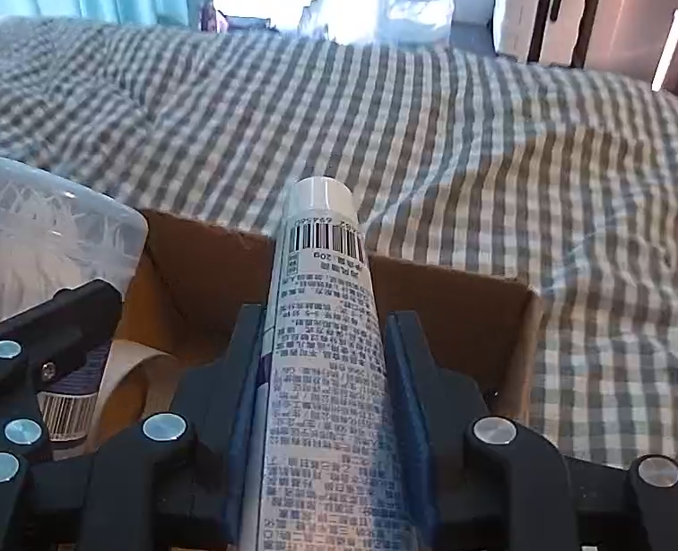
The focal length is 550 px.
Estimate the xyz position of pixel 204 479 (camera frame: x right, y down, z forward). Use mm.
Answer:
(-19, 30, 74)

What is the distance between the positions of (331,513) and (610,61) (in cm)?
203.6

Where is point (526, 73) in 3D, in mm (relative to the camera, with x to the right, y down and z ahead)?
(190, -196, 503)

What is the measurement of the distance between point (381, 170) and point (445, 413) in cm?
37.1

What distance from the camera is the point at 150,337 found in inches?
12.69

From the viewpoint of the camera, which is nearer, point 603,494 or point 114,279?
point 603,494

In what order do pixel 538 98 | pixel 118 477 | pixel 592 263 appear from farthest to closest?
pixel 538 98 > pixel 592 263 > pixel 118 477

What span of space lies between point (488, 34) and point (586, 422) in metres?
1.99

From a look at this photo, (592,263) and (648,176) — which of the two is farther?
(648,176)

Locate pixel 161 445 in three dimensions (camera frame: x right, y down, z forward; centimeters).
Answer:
(-2.5, 2.5, 7.4)

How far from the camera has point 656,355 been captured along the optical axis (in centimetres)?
31.7

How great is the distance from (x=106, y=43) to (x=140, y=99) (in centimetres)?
15.3

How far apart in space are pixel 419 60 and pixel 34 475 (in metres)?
0.55

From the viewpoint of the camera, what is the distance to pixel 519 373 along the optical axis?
224 mm

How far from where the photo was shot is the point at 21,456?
7.5cm

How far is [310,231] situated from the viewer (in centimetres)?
12.6

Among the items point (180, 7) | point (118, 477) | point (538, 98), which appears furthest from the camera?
point (180, 7)

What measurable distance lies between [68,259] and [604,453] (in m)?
0.28

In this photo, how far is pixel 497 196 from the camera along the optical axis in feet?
1.35

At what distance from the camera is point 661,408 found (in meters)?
0.29

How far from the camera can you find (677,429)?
28.3cm

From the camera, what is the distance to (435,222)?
0.40 m

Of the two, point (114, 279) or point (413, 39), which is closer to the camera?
point (114, 279)
